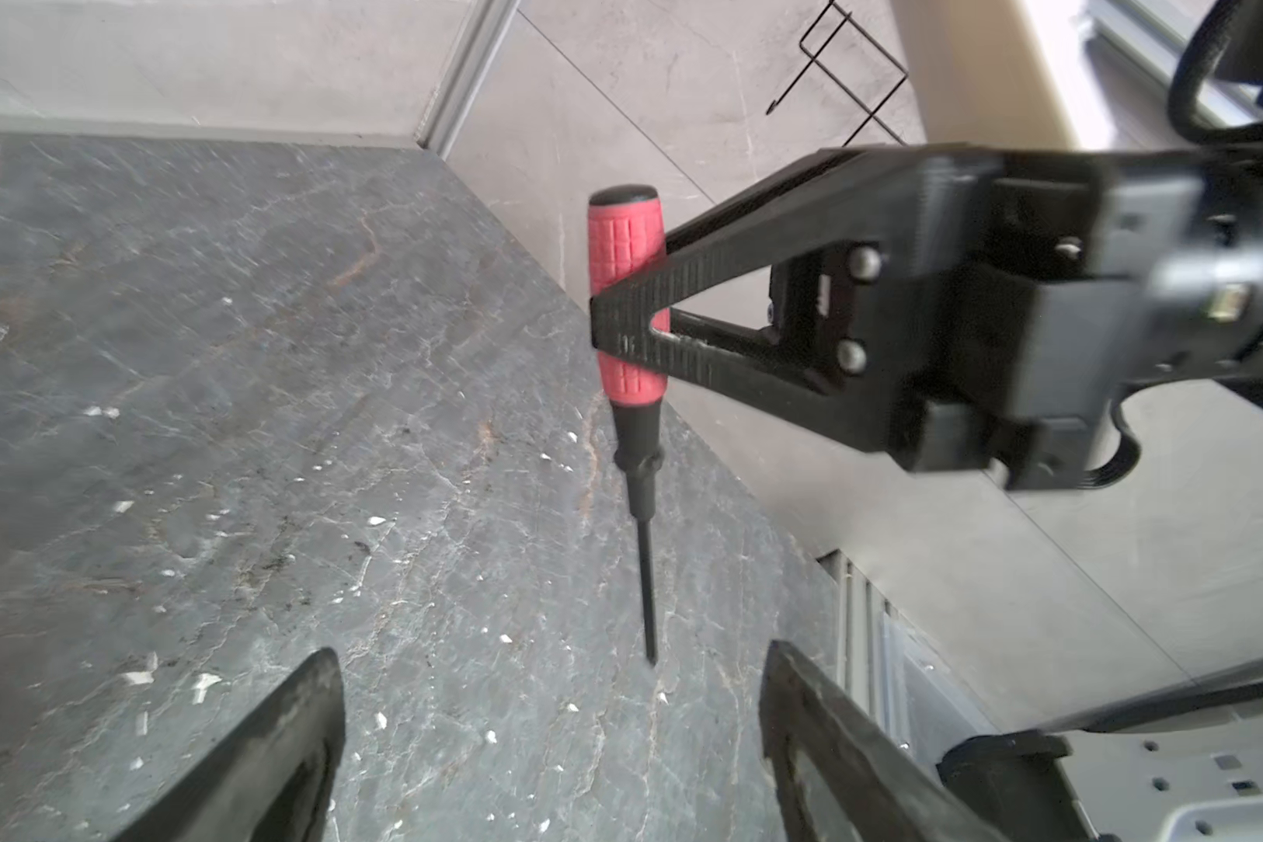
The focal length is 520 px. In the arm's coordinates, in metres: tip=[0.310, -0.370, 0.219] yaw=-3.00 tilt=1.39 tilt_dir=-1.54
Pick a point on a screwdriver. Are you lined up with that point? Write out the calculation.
Screwdriver: pixel (634, 433)
Where the gripper would land if it went straight down: below the image
Gap right in the image ≈ 0.023 m
Gap up in the image ≈ 0.067 m
Image right, in the arm's axes = (cos(yaw), sin(yaw)) = (cos(-3.00), sin(-3.00)) = (-0.990, -0.141)
Image up, in the arm's axes = (-sin(yaw), cos(yaw)) = (0.141, -0.990)
Move = gap right × image right + gap up × image up = 0.023 × (-0.990, -0.141) + 0.067 × (0.141, -0.990) = (-0.013, -0.070) m
Target = tip + move = (0.310, -0.370) + (-0.013, -0.070) = (0.297, -0.440) m
Length of the move = √((-0.013)² + (-0.070)²) = 0.071 m
Lined up (within 0.02 m)? 0.071 ≥ 0.02, so no
